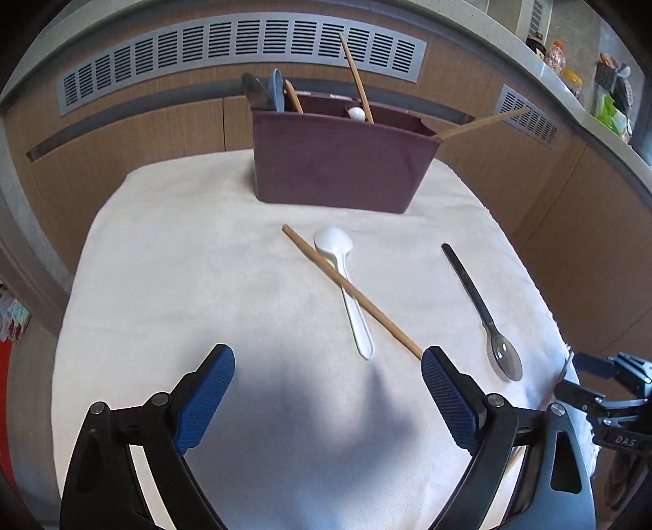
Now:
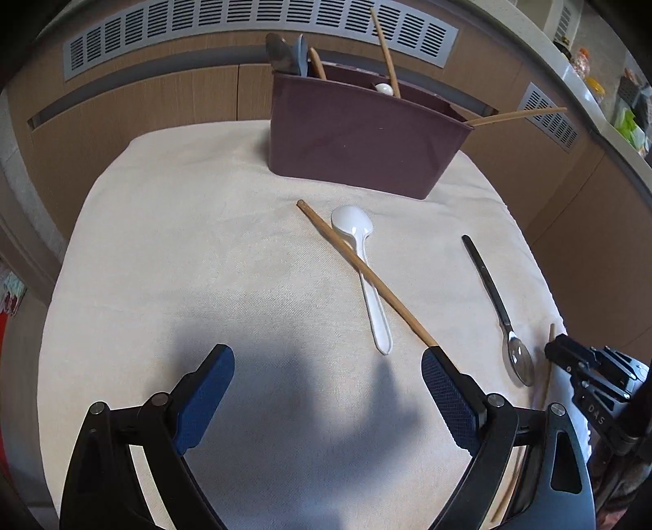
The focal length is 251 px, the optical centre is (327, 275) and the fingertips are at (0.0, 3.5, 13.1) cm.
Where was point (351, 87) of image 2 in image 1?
[324, 117]
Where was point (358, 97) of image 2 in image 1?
[332, 126]
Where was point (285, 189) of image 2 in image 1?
[271, 216]
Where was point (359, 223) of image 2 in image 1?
[340, 242]
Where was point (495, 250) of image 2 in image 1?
[477, 255]
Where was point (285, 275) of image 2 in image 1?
[275, 293]
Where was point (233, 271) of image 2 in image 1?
[227, 292]
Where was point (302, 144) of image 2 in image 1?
[284, 173]
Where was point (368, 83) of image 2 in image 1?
[341, 108]
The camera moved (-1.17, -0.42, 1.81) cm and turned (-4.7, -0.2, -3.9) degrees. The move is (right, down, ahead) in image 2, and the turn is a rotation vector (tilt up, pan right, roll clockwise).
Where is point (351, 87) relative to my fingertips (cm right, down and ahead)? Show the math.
In image 1: (324, 117)
Lens distortion: too large to triangulate
Depth: about 15.2 cm
Right of the camera: about 1.8 cm
Down from the camera: about -14.4 cm
From the fingertips = (right, down, depth) - fingertips = (1.8, -14.4, 15.2) - (0.0, 3.5, 13.1) = (1.8, -17.9, 2.1) cm
Between the fingers? no
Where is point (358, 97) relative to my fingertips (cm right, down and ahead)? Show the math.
In image 1: (332, 126)
Lens distortion: too large to triangulate
Depth: about 16.0 cm
Right of the camera: about 2.5 cm
Down from the camera: about -14.0 cm
From the fingertips = (right, down, depth) - fingertips = (2.5, -14.0, 16.0) - (0.0, 3.5, 13.1) = (2.5, -17.5, 2.9) cm
Between the fingers? no
